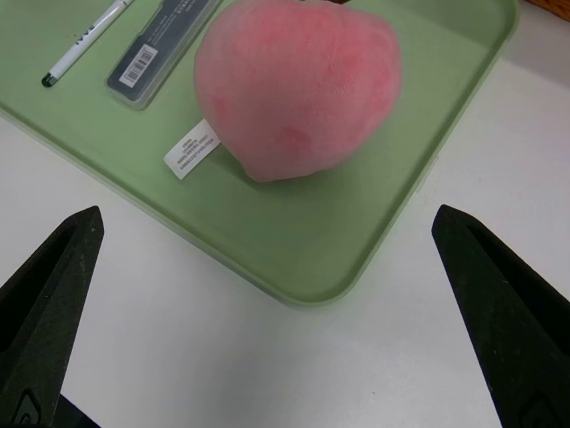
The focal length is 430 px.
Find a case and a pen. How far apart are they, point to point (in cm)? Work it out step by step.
Case: pixel (161, 49), depth ≈ 32.1 cm
Pen: pixel (86, 39), depth ≈ 34.3 cm
Difference across the image ≈ 6.6 cm
Depth difference = 34.3 - 32.1 = 2.2 cm
Total distance = sqrt(difference across the image^2 + depth difference^2) = sqrt(6.6^2 + 2.2^2) = 7.0 cm
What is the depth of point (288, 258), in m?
0.296
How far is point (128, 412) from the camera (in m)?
0.296
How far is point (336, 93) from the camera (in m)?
0.232
